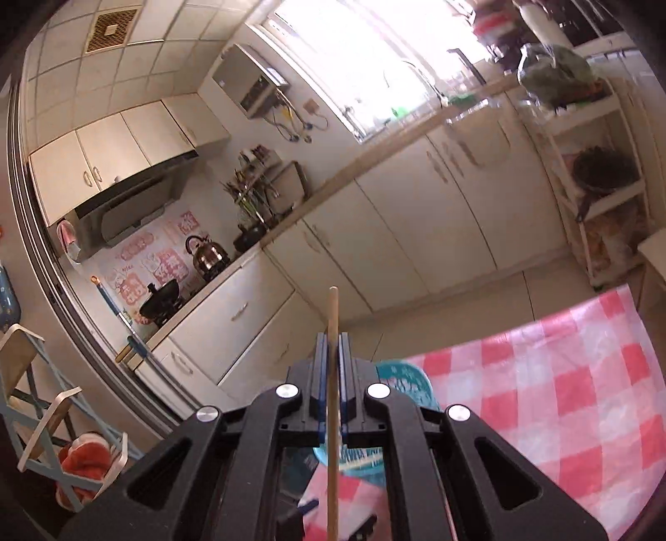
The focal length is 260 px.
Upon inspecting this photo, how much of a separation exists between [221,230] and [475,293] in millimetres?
1857

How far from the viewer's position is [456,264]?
107.6 centimetres

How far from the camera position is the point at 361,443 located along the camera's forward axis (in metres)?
0.068

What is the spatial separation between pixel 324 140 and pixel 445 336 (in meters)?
1.372

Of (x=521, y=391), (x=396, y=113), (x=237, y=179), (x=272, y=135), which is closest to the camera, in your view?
(x=521, y=391)

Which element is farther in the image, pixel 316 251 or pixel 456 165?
pixel 316 251

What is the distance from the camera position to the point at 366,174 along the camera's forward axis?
1014 mm

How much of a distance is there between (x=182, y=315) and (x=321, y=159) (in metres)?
1.285

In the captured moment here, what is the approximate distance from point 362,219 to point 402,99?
828 millimetres

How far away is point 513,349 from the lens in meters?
0.314

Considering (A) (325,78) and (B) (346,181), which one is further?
(A) (325,78)

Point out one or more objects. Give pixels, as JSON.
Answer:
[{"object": "folding chair", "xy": [45, 399]}, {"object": "wooden chopstick", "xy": [333, 316]}]

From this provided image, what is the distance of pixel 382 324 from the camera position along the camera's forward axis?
4.703ft

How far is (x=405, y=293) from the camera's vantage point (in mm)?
1301

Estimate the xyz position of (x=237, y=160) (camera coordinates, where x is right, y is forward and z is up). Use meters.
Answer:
(-0.783, 1.827, 0.962)

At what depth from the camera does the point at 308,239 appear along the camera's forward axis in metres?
1.354

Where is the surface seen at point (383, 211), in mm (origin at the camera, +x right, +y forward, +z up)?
(220, 1081, 296)

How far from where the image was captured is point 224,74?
125.3 cm
